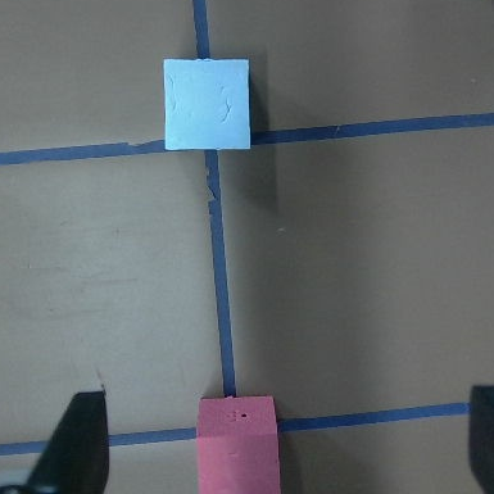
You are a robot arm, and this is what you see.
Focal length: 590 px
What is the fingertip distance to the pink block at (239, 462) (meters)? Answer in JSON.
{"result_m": 0.309}

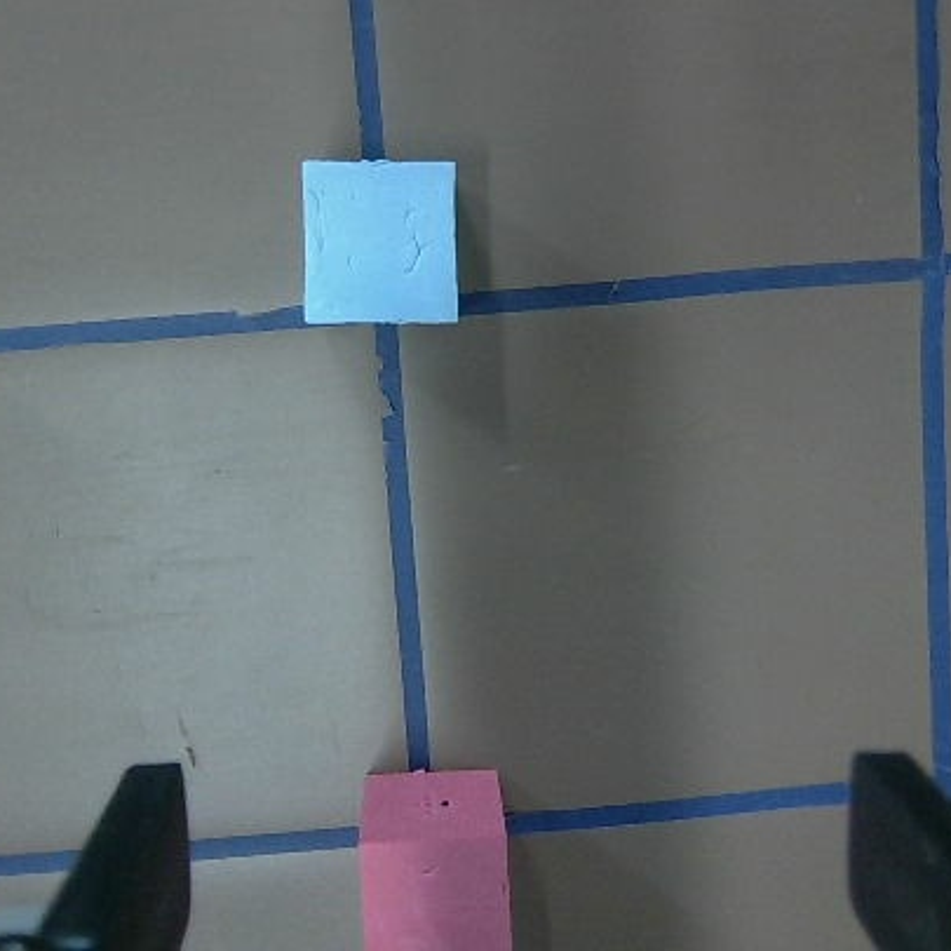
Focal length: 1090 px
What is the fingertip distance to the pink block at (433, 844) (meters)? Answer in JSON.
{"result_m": 0.304}

